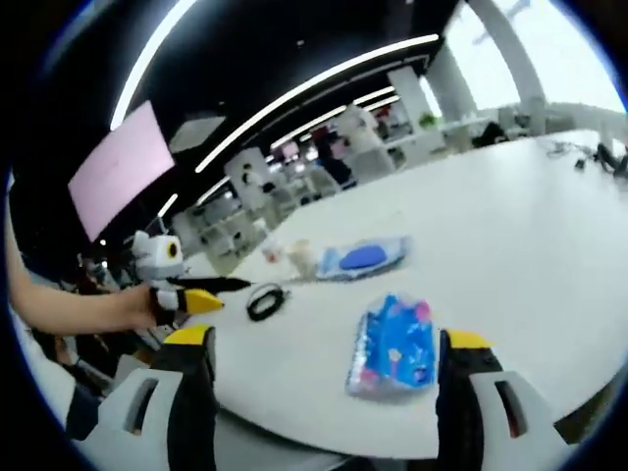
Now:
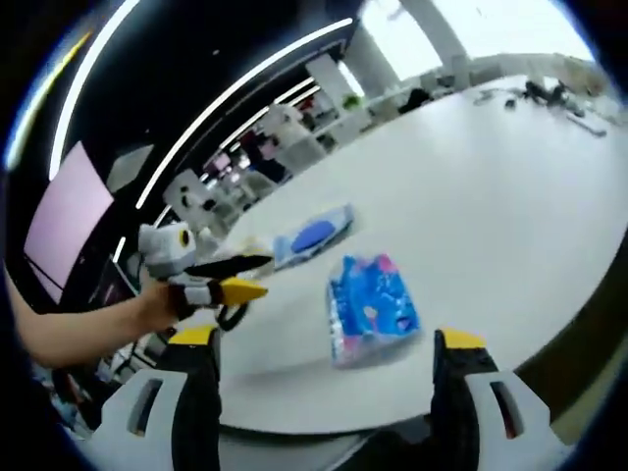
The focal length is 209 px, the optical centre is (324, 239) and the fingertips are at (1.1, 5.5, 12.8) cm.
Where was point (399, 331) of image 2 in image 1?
[413, 382]
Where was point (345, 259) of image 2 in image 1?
[388, 298]
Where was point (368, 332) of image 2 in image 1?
[385, 375]
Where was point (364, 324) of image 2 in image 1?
[384, 365]
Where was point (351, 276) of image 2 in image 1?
[389, 315]
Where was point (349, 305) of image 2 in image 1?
[378, 342]
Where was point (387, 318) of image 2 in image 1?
[407, 365]
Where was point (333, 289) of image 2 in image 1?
[367, 321]
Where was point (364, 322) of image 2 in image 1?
[385, 363]
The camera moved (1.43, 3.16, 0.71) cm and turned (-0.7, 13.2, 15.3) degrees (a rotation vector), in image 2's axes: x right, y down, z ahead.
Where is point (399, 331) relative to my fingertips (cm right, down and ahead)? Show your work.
In image 1: (413, 382)
Lens distortion: too large to triangulate
Estimated depth ≈ 18.9 cm
Right of the camera ≈ 7.7 cm
Down from the camera ≈ 9.5 cm
From the fingertips = (right, down, depth) - fingertips = (7.7, 9.5, 18.9) - (1.1, 5.5, 12.8) = (6.6, 4.0, 6.1) cm
Would closing now pinch that exact spot? no
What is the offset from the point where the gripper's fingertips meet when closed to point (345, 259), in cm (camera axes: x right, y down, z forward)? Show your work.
In image 1: (388, 298)
Lens distortion: too large to triangulate
Estimated depth ≈ 28.4 cm
Right of the camera = (x - centre x) * depth / focal length = (345 - 324) * 28.4 / 209 = 2.9 cm
Down from the camera = (y - centre y) * depth / focal length = (259 - 239) * 28.4 / 209 = 2.7 cm
From the fingertips = (right, down, depth) - fingertips = (2.9, 2.7, 28.4) - (1.1, 5.5, 12.8) = (1.8, -2.8, 15.6) cm
Would closing now pinch that exact spot? no
